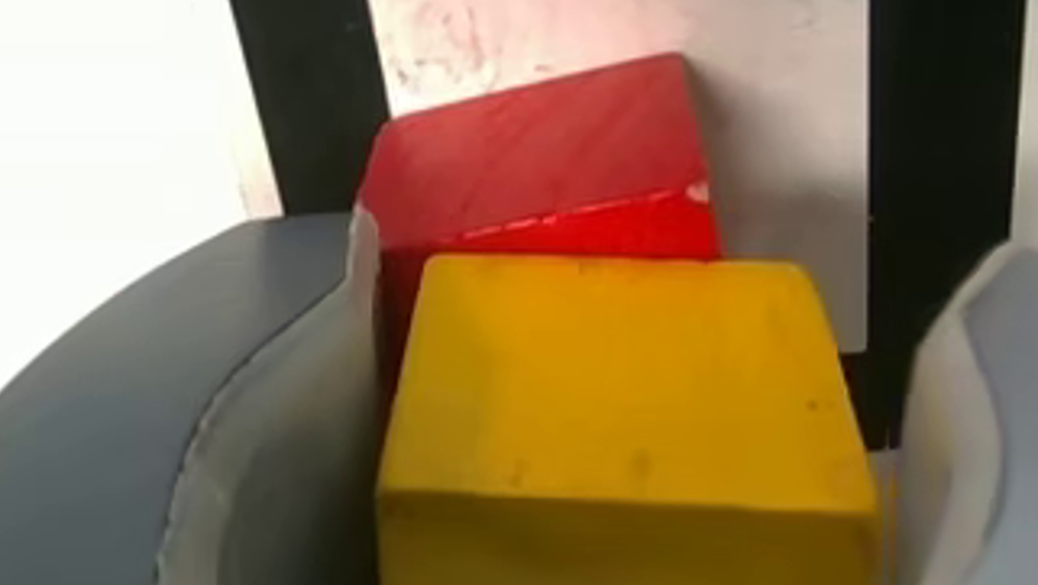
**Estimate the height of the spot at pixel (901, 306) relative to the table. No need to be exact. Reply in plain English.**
Relative to the table, the height of the spot at pixel (901, 306) is 0 centimetres.

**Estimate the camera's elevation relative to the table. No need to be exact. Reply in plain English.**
The camera is 16 centimetres above the table.

